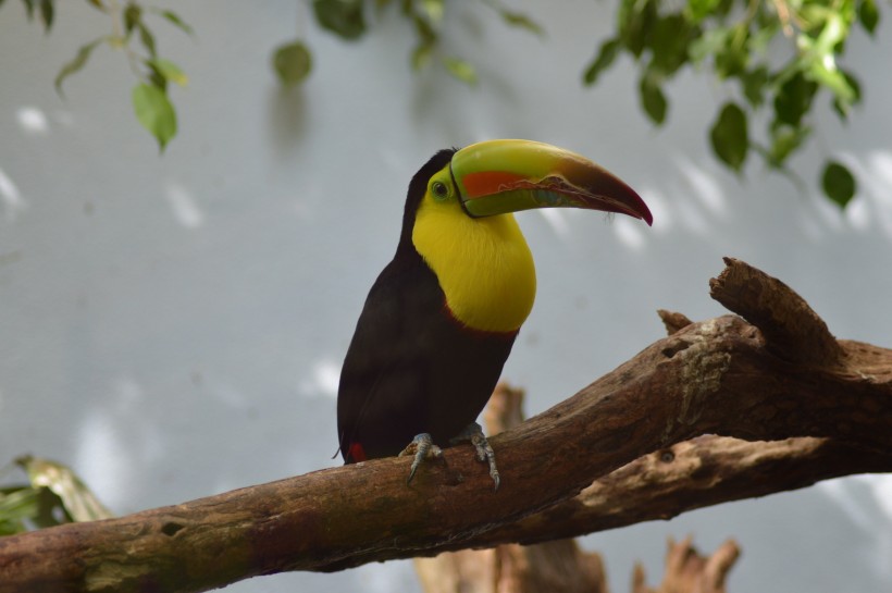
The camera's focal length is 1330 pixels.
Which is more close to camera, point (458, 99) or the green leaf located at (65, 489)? Looking at point (458, 99) and the green leaf located at (65, 489), the camera sits closer to the green leaf located at (65, 489).
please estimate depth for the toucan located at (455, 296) Measured from the camera, the toucan located at (455, 296) is 1.09 m away.
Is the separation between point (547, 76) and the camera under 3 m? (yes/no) yes
